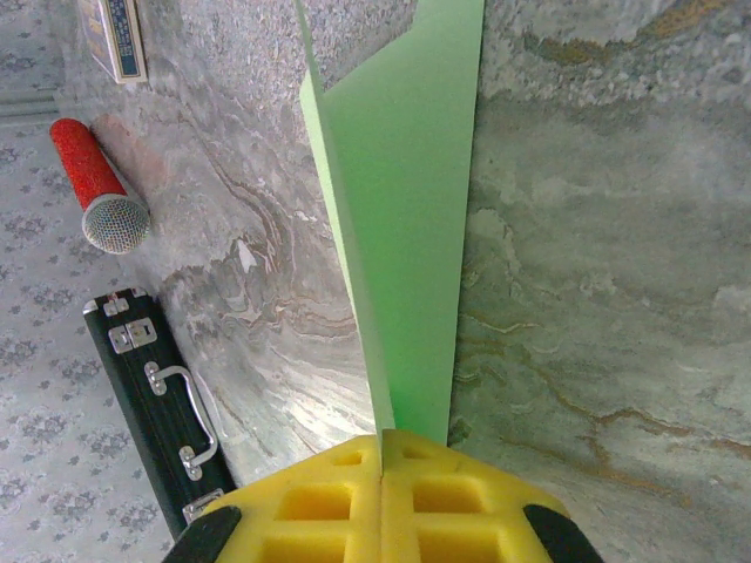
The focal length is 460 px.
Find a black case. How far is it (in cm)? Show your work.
Pixel: (153, 399)
Opposite edges: (127, 422), (197, 394)
Size in the image = sqrt((197 - 127)**2 + (422 - 394)**2) = 75 px
Actual size ~ 7.3 cm
Distance from the camera = focal length * actual size / size in the image = 460 * 7.3 / 75 = 44.8 cm
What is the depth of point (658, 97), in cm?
7.3
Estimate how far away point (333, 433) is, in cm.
22.5
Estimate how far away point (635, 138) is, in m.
0.077
